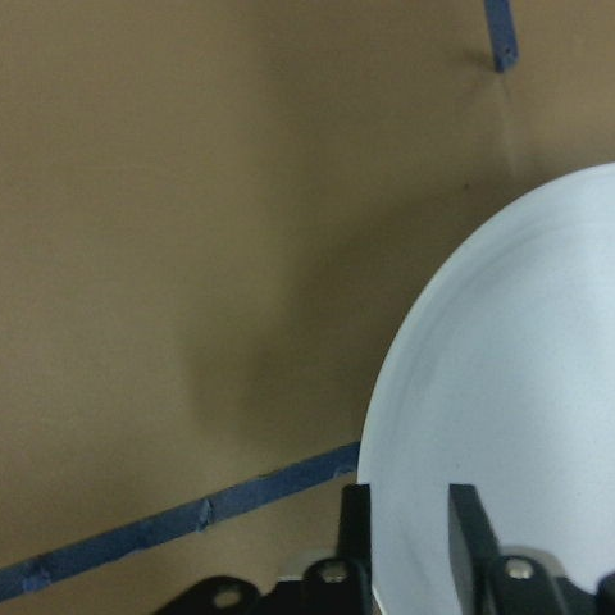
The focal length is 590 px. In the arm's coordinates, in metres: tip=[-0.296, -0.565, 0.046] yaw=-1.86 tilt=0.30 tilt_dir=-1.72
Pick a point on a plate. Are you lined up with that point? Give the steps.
Plate: pixel (574, 370)
Spot straight below the gripper: (372, 480)
Gap right in the image ≈ 0.081 m
Gap up in the image ≈ 0.029 m
Image right, in the arm's axes = (cos(yaw), sin(yaw)) = (cos(-1.86), sin(-1.86)) = (-0.285, -0.958)
Image up, in the arm's axes = (-sin(yaw), cos(yaw)) = (0.958, -0.285)
Move = gap right × image right + gap up × image up = 0.081 × (-0.285, -0.958) + 0.029 × (0.958, -0.285) = (0.005, -0.086) m
Target = tip + move = (-0.296, -0.565) + (0.005, -0.086) = (-0.291, -0.651) m
Distance to move = √(0.005² + (-0.086)²) = 0.086 m
Lined up (within 0.02 m)? 0.086 ≥ 0.02, so no
